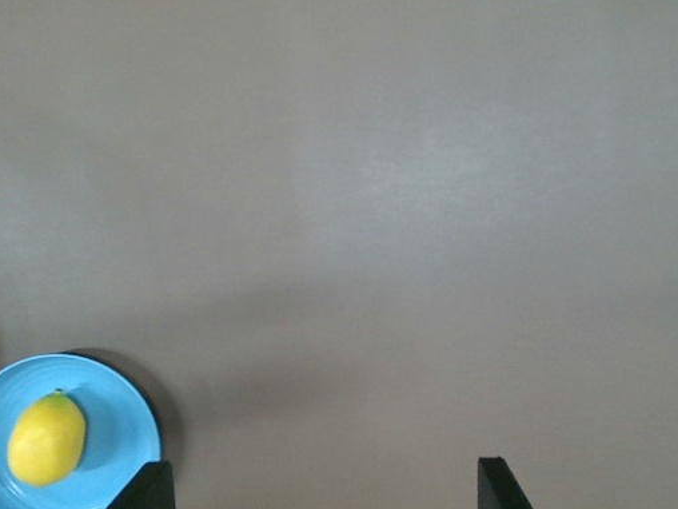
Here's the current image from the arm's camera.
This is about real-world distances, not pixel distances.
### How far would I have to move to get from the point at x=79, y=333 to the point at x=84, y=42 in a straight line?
about 11.6 inches

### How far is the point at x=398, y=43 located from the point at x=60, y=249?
about 15.8 inches

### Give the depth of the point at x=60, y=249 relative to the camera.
about 21.3 inches

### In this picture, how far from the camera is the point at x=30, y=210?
about 21.2 inches

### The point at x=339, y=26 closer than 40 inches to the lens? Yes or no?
yes

